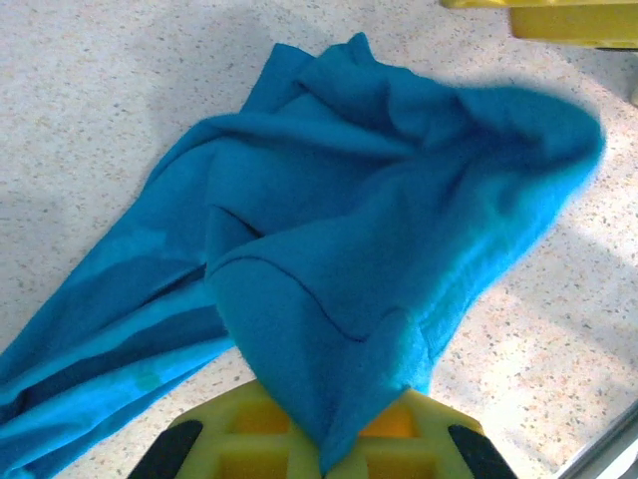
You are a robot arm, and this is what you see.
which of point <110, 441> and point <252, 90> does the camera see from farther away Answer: point <252, 90>
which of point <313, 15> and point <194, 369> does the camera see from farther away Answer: point <313, 15>
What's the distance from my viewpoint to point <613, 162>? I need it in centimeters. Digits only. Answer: 32.3
